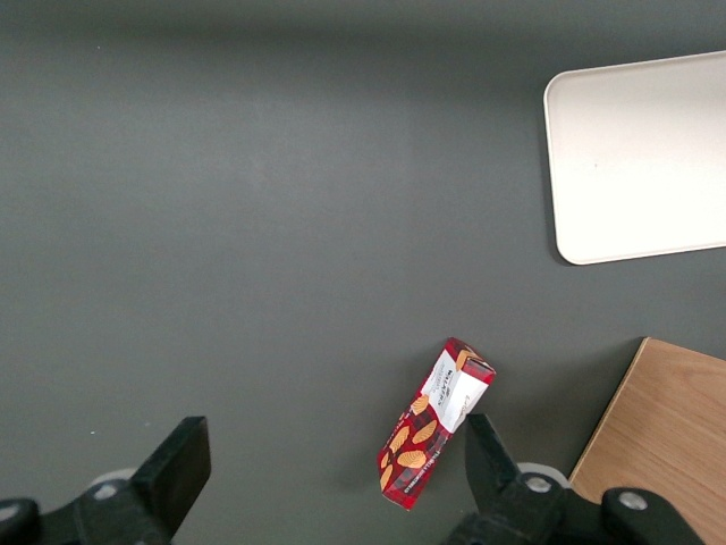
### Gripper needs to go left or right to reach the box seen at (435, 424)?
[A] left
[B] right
[B]

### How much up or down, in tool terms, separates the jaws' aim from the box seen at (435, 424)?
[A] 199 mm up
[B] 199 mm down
[B]

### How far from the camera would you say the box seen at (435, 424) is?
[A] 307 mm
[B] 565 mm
[B]

